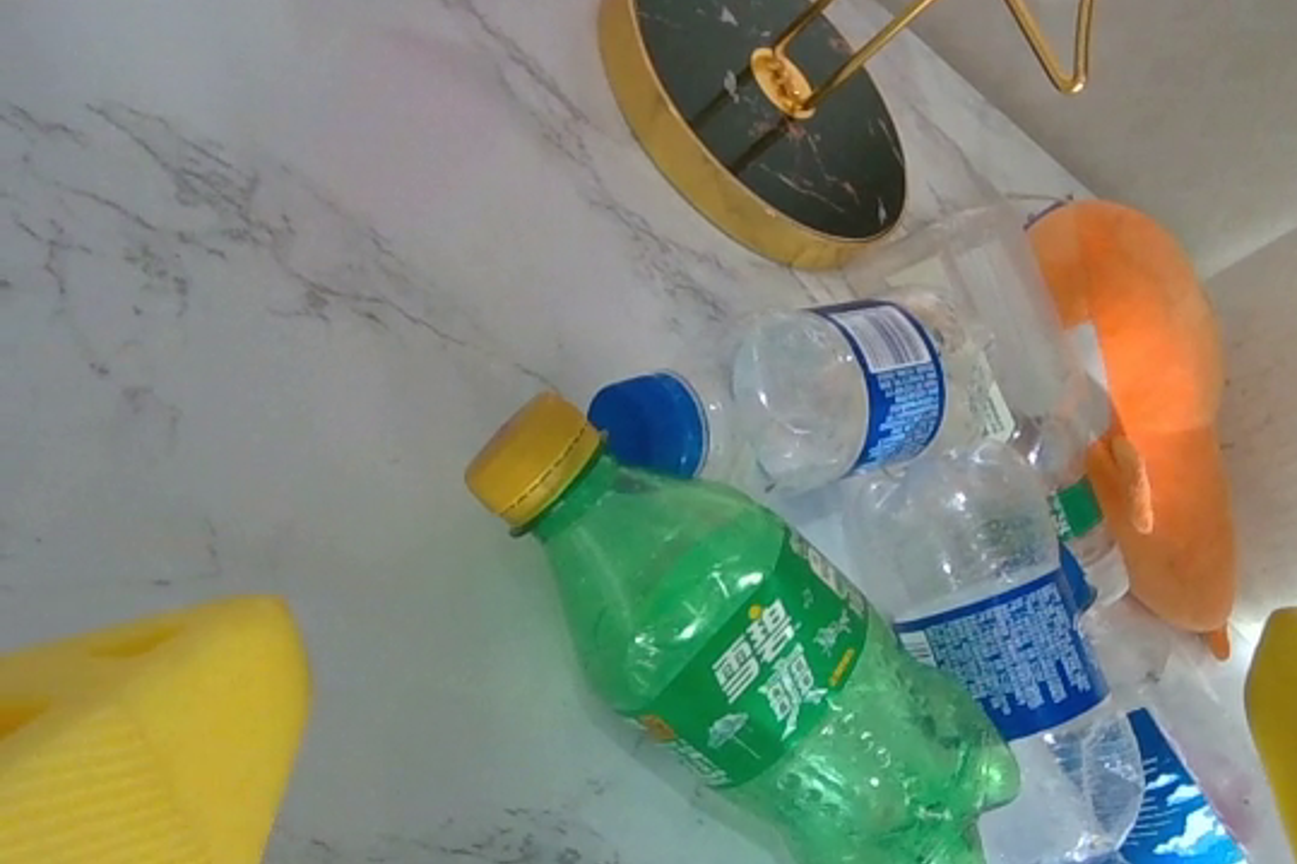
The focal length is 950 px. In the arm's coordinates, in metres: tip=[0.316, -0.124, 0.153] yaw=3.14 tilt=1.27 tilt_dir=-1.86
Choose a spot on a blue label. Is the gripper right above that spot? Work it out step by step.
Blue label: pixel (1014, 646)
Going straight down, the gripper lands at: (284, 829)
Error right in the image ≈ 0.175 m
Error up in the image ≈ 0.066 m
Image right, in the arm's axes = (cos(yaw), sin(yaw)) = (cos(3.14), sin(3.14)) = (-1.000, 0.002)
Image up, in the arm's axes = (-sin(yaw), cos(yaw)) = (-0.002, -1.000)
Move = error right * image right + error up * image up = 0.175 * (-1.000, 0.002) + 0.066 * (-0.002, -1.000) = (-0.175, -0.066) m
Goal = tip + move = (0.316, -0.124) + (-0.175, -0.066) = (0.141, -0.190) m
Distance to move = sqrt((-0.175)^2 + (-0.066)^2) = 0.187 m
Lined up (within 0.02 m)? 0.187 >= 0.02, so no
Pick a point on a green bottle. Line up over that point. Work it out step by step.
Green bottle: pixel (725, 638)
Going straight down, the gripper lands at: (284, 829)
Error right in the image ≈ 0.066 m
Error up in the image ≈ 0.041 m
Image right, in the arm's axes = (cos(yaw), sin(yaw)) = (cos(3.14), sin(3.14)) = (-1.000, 0.002)
Image up, in the arm's axes = (-sin(yaw), cos(yaw)) = (-0.002, -1.000)
Move = error right * image right + error up * image up = 0.066 * (-1.000, 0.002) + 0.041 * (-0.002, -1.000) = (-0.066, -0.041) m
Goal = tip + move = (0.316, -0.124) + (-0.066, -0.041) = (0.250, -0.165) m
Distance to move = sqrt((-0.066)^2 + (-0.041)^2) = 0.078 m
Lined up to begin with (within 0.02 m)? 0.078 >= 0.02, so no
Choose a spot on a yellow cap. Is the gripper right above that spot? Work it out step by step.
Yellow cap: pixel (542, 448)
Going straight down, the gripper lands at: (284, 829)
Error right in the image ≈ 0.018 m
Error up in the image ≈ 0.074 m
Image right, in the arm's axes = (cos(yaw), sin(yaw)) = (cos(3.14), sin(3.14)) = (-1.000, 0.002)
Image up, in the arm's axes = (-sin(yaw), cos(yaw)) = (-0.002, -1.000)
Move = error right * image right + error up * image up = 0.018 * (-1.000, 0.002) + 0.074 * (-0.002, -1.000) = (-0.018, -0.074) m
Goal = tip + move = (0.316, -0.124) + (-0.018, -0.074) = (0.298, -0.198) m
Distance to move = sqrt((-0.018)^2 + (-0.074)^2) = 0.076 m
Lined up (within 0.02 m)? 0.076 >= 0.02, so no
